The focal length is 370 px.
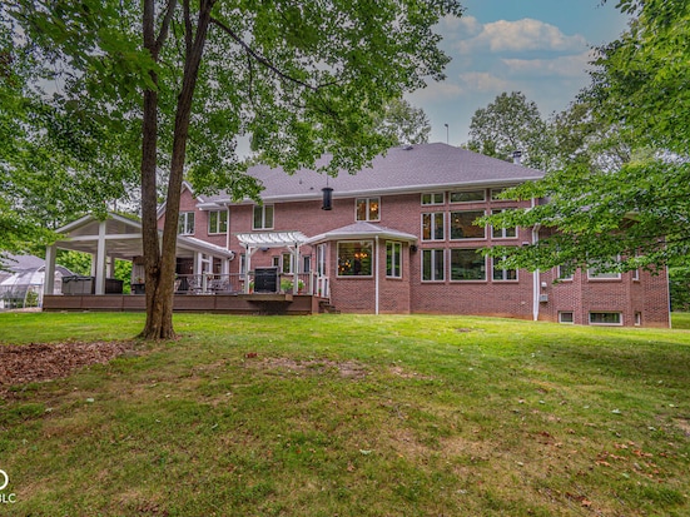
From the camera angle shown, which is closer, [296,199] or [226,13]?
[226,13]

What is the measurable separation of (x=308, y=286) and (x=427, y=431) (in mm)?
12598

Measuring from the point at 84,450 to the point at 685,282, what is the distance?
27.9 metres

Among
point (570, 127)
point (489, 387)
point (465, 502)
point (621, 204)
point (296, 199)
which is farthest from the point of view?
point (570, 127)

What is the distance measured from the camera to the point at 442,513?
238 cm

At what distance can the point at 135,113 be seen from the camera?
935cm

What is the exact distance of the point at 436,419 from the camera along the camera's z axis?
3.70m

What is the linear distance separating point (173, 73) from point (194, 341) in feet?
21.8

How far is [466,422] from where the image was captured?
145 inches

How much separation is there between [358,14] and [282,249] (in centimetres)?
1211

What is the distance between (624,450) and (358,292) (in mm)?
12497

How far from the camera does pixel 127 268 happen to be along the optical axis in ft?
81.8

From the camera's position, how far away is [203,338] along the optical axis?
717cm

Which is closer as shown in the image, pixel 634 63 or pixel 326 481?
pixel 326 481

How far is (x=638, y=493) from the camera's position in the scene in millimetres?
2668

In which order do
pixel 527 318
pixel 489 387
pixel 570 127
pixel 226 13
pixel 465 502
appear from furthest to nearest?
pixel 570 127, pixel 527 318, pixel 226 13, pixel 489 387, pixel 465 502

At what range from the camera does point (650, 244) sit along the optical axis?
21.5ft

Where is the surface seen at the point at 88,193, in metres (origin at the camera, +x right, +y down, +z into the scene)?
(-7.60, -1.93, 10.81)

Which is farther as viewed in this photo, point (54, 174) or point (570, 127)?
point (570, 127)

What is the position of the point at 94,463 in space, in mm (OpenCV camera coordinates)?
(-1948, 1596, 2842)

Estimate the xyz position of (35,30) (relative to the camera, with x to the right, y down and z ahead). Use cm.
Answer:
(-319, -235, 375)

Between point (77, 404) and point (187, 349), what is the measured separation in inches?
91.6

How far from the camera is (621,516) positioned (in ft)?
8.00
